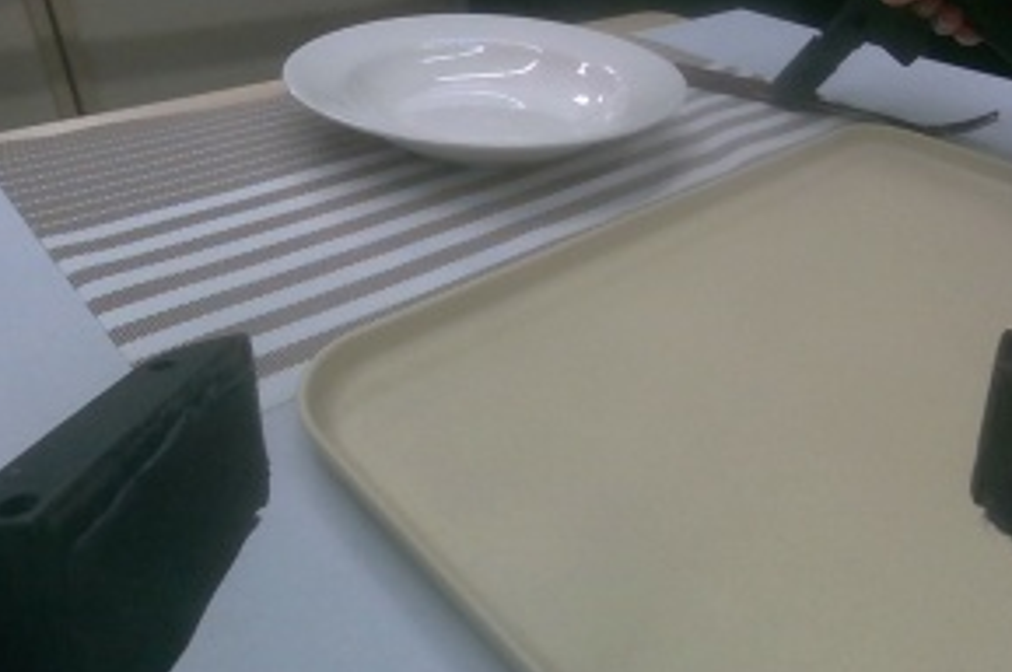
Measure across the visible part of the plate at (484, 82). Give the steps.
Physical size ≈ 20.5 cm
Edges: (288, 89), (688, 89)
Size in the image = 688 − 288 = 400 px
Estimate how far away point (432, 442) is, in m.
0.23
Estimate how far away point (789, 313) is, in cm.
29.2
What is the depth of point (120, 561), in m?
0.06
